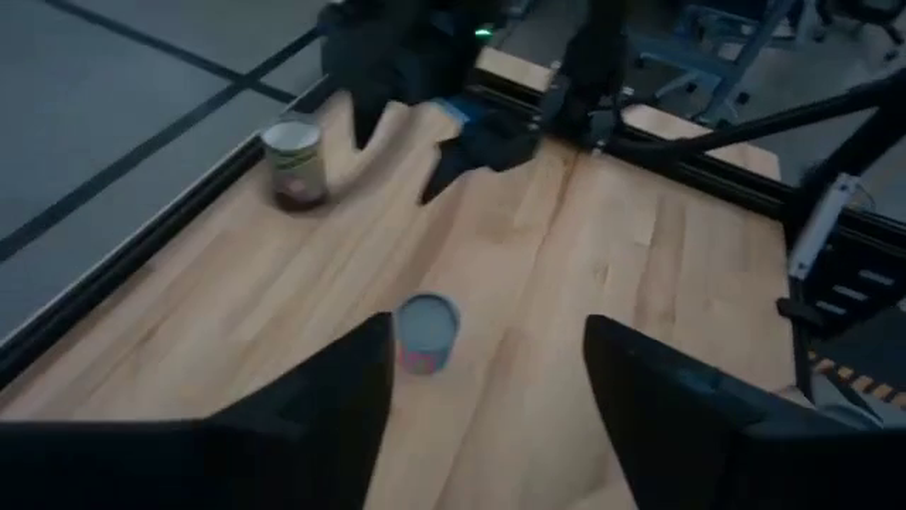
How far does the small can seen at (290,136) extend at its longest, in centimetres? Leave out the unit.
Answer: 11.4
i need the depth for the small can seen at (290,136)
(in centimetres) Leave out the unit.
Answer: 51.3
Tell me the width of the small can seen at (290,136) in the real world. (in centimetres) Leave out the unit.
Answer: 6.0
